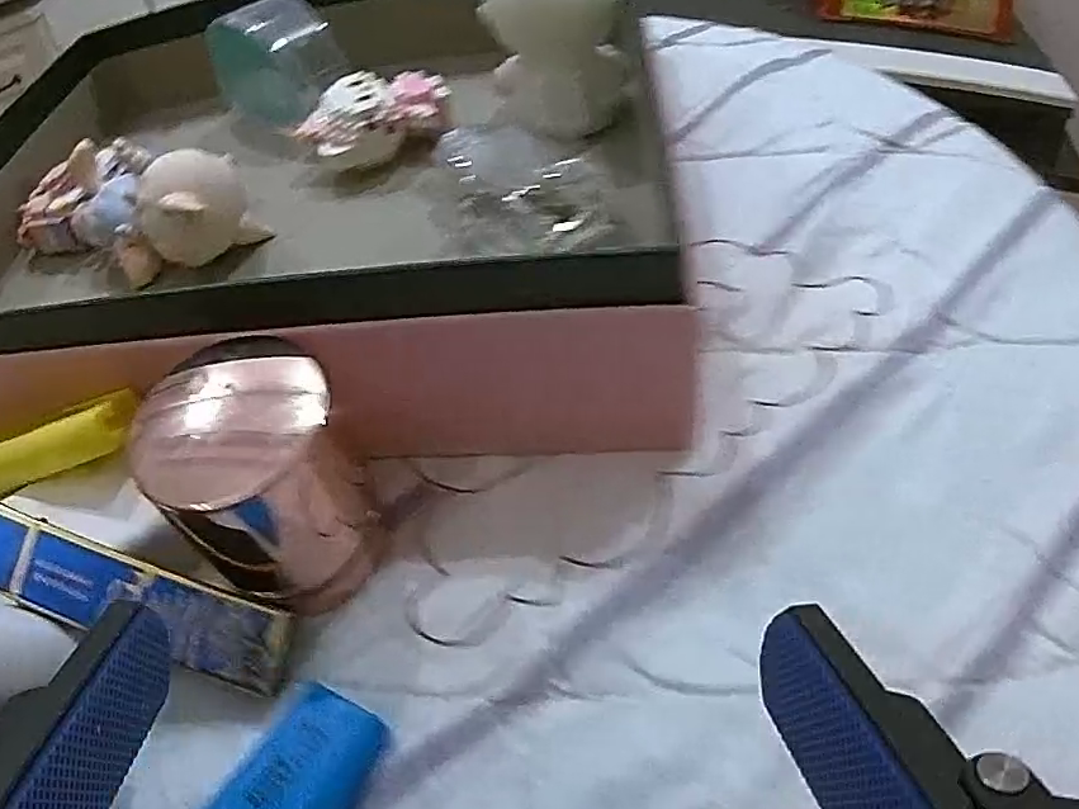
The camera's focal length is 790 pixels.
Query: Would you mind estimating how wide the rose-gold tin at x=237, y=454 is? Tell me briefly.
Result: Around 3.7 centimetres, I'd say.
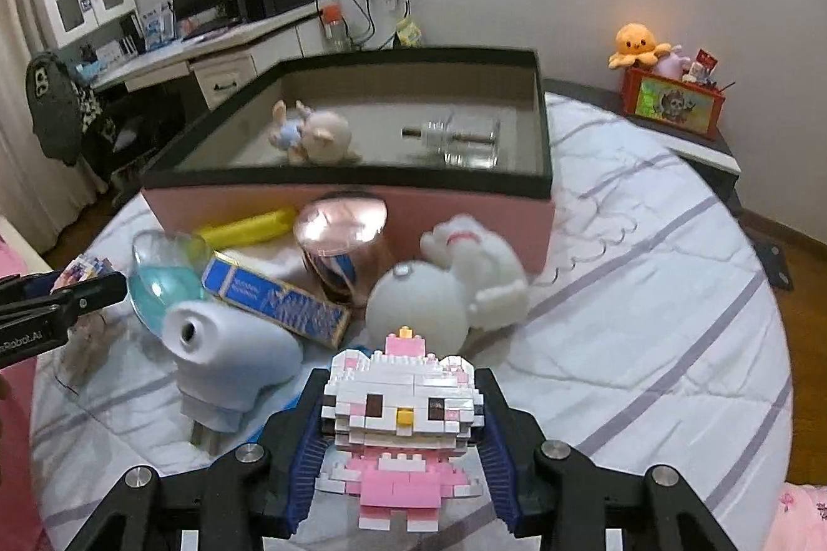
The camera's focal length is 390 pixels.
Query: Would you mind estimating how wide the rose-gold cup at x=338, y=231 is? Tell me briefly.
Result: Around 3.7 centimetres, I'd say.
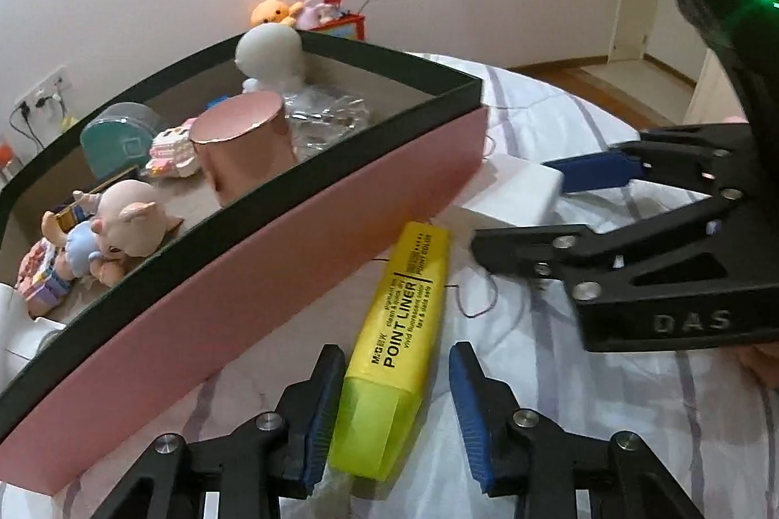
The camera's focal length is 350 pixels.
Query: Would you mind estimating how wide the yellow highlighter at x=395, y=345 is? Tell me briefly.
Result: Around 2.4 centimetres, I'd say.
